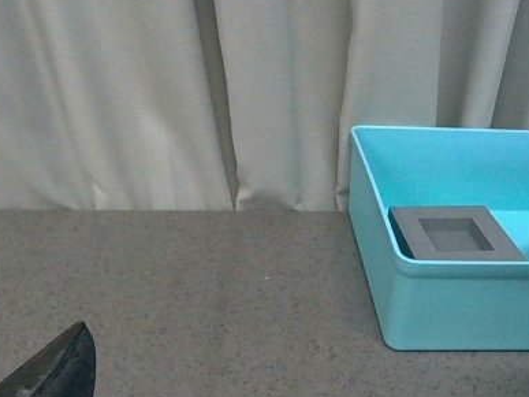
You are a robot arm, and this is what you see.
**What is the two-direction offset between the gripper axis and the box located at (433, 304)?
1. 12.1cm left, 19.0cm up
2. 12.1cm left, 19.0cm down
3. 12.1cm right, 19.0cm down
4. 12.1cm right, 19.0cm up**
3.

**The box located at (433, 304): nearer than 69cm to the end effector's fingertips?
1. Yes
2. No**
1.

